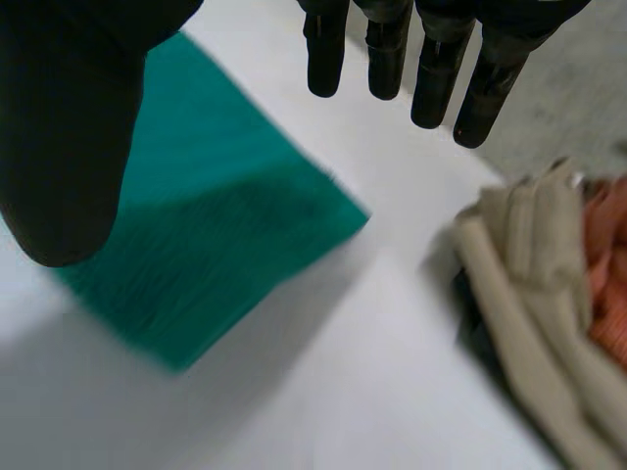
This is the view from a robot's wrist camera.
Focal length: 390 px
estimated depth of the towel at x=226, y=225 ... 21.5 cm
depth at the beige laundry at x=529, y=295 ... 23.1 cm
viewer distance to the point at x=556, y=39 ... 53.2 cm
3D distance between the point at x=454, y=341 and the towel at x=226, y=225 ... 17.1 cm
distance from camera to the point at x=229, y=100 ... 29.4 cm
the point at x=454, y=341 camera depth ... 26.2 cm
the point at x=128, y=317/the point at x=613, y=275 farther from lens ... The point at x=613, y=275
